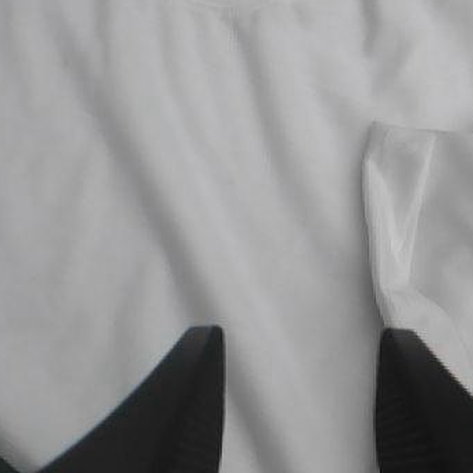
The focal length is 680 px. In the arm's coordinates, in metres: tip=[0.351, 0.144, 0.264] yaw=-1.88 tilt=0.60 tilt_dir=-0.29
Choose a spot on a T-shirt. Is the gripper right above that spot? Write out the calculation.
T-shirt: at (304, 125)
Where the gripper would land: (297, 367)
Error right in the picture ≈ 0.001 m
Error up in the picture ≈ 0.111 m
Picture right, in the arm's axes = (cos(yaw), sin(yaw)) = (cos(-1.88), sin(-1.88)) = (-0.304, -0.953)
Picture up, in the arm's axes = (-sin(yaw), cos(yaw)) = (0.953, -0.304)
Move = error right * picture right + error up * picture up = 0.001 * (-0.304, -0.953) + 0.111 * (0.953, -0.304) = (0.105, -0.035) m
Target = tip + move = (0.351, 0.144) + (0.105, -0.035) = (0.456, 0.109) m
Length of the move = sqrt(0.105^2 + (-0.035)^2) = 0.111 m
Lined up (within 0.02 m)? 0.111 >= 0.02, so no
